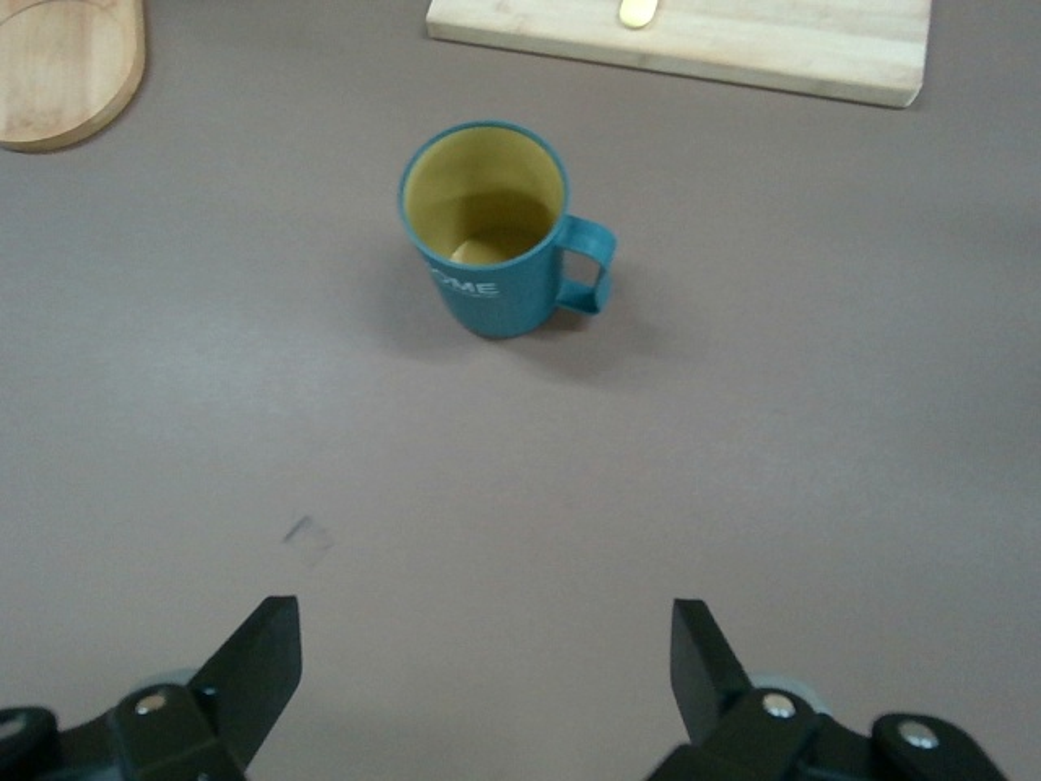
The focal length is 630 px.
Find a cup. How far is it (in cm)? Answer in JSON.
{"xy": [482, 194], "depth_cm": 36.0}
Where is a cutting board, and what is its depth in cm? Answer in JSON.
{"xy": [848, 49], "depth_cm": 40.4}
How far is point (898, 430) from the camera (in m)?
0.352
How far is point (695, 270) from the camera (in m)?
0.387
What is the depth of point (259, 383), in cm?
38.8
